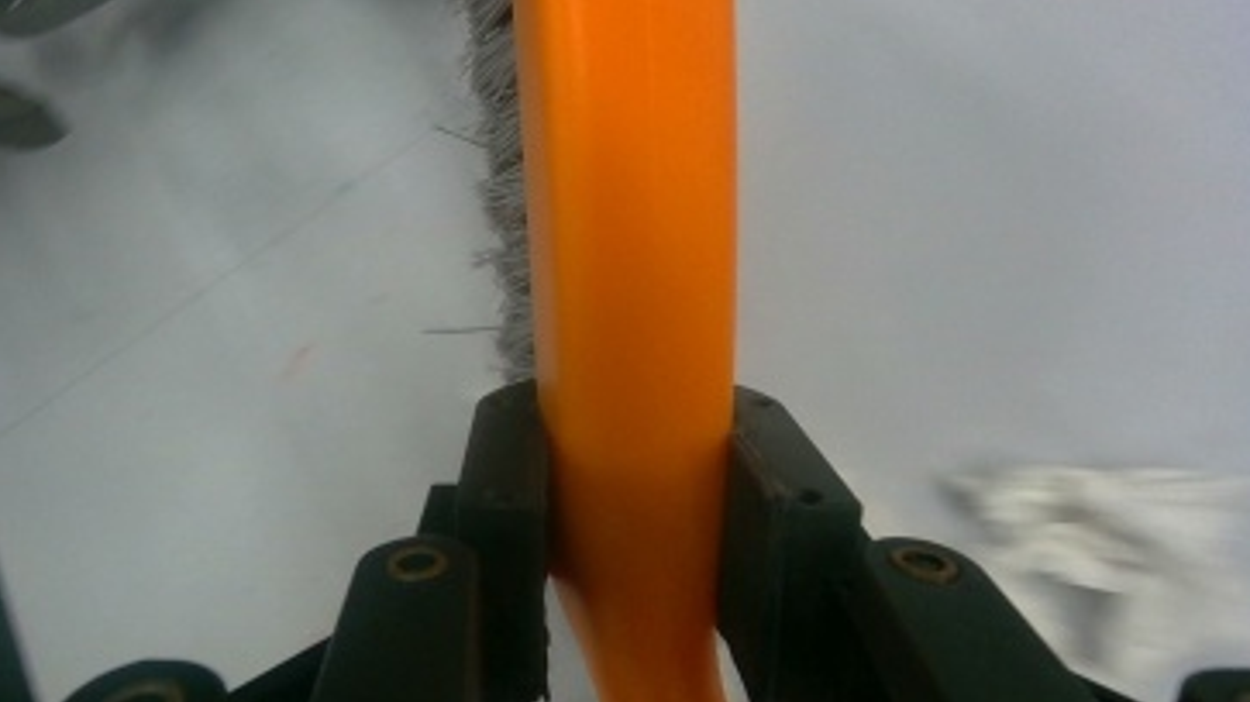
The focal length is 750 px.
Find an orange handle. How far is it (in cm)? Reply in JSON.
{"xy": [625, 49], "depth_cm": 7.7}
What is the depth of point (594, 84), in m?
0.078
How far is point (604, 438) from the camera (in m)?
0.087
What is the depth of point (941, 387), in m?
0.176
